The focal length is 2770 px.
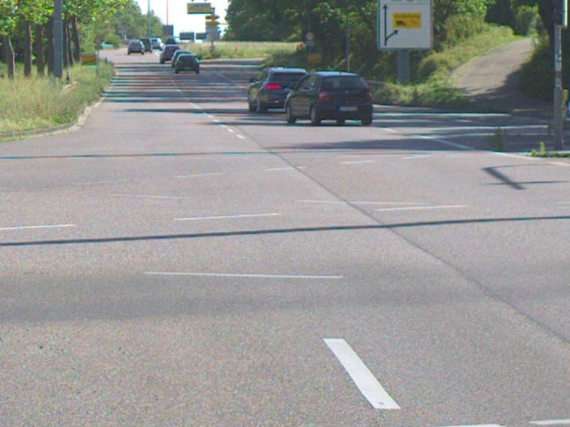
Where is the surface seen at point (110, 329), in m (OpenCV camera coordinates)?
(-1.02, 0.67, 16.19)

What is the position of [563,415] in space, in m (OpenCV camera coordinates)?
(1.25, 0.90, 12.66)

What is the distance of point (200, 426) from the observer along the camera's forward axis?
1205 centimetres

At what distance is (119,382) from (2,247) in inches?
373

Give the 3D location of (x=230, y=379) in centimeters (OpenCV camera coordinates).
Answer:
(-27, 82, 1382)

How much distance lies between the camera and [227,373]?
14.0 meters

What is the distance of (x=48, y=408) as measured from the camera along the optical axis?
12.5m

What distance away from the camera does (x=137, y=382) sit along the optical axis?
13621mm

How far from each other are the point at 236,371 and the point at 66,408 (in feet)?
5.80

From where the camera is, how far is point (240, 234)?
2515 centimetres

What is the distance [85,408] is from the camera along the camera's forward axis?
12558mm

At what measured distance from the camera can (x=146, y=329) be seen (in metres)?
16.2

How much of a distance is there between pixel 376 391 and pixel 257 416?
1000 millimetres

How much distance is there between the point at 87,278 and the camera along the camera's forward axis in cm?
1987

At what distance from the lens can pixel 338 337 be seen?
1595cm
